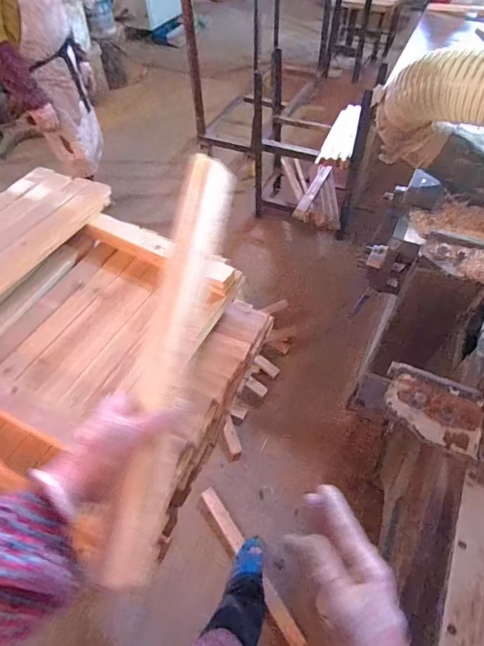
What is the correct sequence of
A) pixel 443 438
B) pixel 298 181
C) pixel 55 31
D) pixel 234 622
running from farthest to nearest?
pixel 298 181 → pixel 55 31 → pixel 234 622 → pixel 443 438

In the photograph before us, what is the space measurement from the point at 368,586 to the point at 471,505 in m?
0.315

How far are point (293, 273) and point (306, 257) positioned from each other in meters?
0.116

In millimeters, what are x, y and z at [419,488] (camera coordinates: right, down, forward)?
(353, 329, 759)

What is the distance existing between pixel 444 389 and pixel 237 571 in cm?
93.4

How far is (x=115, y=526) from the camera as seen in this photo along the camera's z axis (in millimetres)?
361

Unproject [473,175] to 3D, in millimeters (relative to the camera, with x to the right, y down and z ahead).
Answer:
(578, -368, 952)

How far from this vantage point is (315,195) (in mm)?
2211

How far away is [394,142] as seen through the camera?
93.6 cm

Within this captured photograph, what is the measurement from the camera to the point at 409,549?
27.20 inches

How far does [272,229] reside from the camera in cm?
219.4

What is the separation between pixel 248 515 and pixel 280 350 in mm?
689

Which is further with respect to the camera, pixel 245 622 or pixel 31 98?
pixel 31 98

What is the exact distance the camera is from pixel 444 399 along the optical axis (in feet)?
2.033

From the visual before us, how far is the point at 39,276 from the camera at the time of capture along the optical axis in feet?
2.395

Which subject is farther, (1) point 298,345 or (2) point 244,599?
(1) point 298,345

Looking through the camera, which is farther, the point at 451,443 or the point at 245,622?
the point at 245,622

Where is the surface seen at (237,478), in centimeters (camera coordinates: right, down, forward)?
(-1.6, 56.3, 138.0)

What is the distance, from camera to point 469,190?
0.965 m

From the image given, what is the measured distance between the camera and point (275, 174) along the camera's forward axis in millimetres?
2422

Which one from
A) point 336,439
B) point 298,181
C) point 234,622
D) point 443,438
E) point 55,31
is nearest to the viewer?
point 443,438

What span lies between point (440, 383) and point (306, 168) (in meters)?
1.984

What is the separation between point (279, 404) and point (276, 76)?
178.7cm
